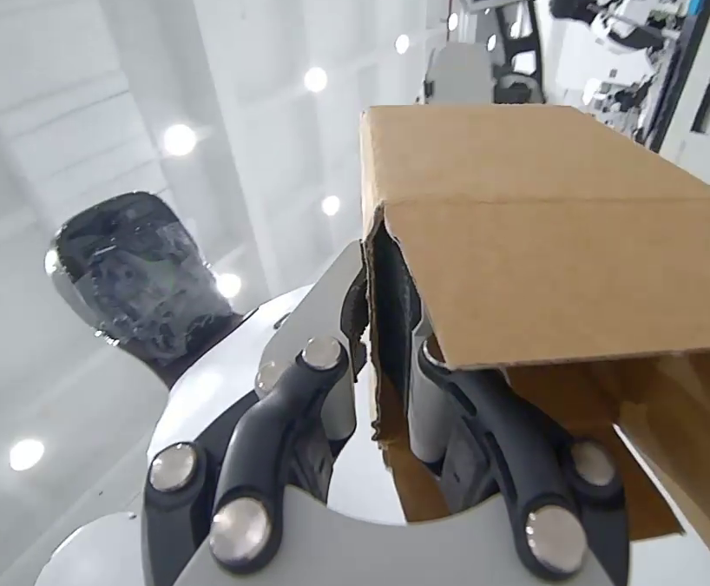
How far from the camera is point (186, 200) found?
12.732ft

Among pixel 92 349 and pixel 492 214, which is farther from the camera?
pixel 92 349

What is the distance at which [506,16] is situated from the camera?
0.919 ft

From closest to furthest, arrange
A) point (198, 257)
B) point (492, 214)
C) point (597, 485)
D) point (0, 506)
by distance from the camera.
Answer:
point (597, 485), point (492, 214), point (198, 257), point (0, 506)

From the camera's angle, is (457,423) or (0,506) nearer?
(457,423)

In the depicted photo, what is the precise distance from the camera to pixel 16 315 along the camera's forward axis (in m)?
3.140

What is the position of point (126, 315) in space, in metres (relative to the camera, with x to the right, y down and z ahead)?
(-0.267, 0.026, 0.520)

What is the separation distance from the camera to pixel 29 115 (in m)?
2.772

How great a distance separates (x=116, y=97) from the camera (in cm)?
312.5

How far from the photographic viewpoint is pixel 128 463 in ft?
13.885

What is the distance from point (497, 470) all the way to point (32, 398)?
4.202 m

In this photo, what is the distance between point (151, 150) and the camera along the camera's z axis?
3462mm

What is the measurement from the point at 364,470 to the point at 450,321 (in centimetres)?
34.2

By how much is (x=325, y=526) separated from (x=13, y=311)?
3.863 metres

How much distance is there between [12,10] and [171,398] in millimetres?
3271

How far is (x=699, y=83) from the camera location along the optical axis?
0.666m

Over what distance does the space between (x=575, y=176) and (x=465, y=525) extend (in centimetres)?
8.6

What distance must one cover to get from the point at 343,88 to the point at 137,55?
212.0 centimetres

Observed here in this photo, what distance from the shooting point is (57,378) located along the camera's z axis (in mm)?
3508

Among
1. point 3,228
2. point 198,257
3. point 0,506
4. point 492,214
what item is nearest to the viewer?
point 492,214

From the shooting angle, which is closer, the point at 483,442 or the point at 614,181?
the point at 483,442

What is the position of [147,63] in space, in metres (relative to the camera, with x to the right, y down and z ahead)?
(-1.634, -1.775, 3.245)

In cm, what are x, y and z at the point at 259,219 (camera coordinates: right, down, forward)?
(-98.9, -73.2, 429.7)
